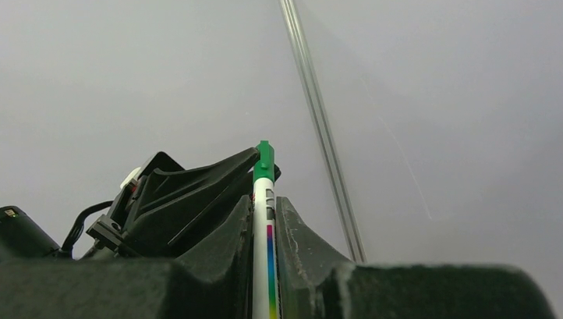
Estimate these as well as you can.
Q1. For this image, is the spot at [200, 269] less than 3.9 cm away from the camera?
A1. no

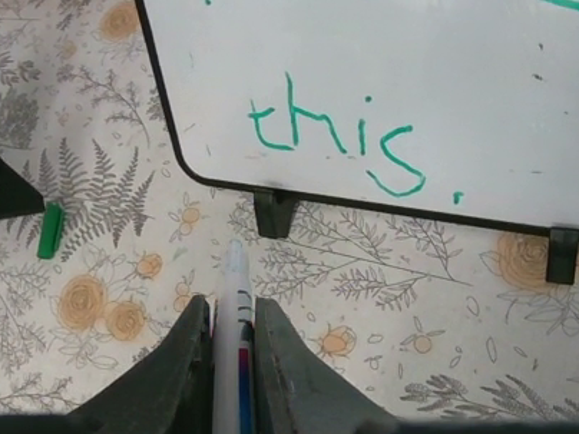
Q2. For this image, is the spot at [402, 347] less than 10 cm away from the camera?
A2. no

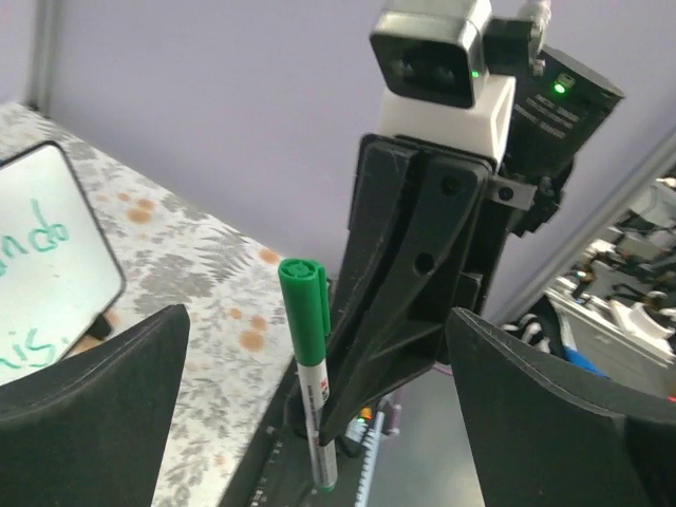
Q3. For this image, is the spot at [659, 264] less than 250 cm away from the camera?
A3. yes

